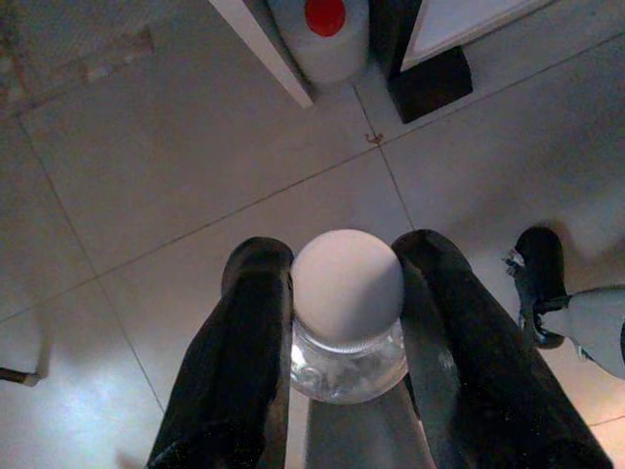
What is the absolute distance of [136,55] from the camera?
662mm

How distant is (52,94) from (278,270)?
804 millimetres

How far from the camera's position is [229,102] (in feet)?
2.12

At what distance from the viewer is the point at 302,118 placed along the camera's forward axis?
63.9cm

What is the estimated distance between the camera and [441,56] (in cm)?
57.2

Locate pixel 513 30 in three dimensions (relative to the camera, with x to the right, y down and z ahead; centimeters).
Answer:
(28.7, -30.0, 58.6)

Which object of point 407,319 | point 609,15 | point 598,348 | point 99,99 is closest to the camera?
point 407,319

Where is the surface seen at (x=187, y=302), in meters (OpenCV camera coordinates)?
(-0.226, 0.118, 0.693)

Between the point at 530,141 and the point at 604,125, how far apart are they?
0.11 meters

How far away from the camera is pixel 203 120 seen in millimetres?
656

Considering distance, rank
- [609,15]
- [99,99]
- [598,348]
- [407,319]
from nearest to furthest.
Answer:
[407,319] < [598,348] < [609,15] < [99,99]

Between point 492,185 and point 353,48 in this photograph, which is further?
point 492,185

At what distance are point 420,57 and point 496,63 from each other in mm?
138

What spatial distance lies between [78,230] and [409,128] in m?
0.60

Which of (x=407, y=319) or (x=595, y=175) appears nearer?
(x=407, y=319)

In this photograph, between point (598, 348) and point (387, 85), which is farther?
point (387, 85)

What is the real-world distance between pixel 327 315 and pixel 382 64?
22.22 inches

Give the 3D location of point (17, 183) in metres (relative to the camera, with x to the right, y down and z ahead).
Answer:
(-0.550, -0.094, 0.723)

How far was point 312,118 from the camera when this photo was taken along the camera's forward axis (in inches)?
25.10

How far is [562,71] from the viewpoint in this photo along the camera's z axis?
23.17 inches

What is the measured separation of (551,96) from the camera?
0.59m

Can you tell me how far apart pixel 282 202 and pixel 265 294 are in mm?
594

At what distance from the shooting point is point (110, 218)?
69.7 centimetres
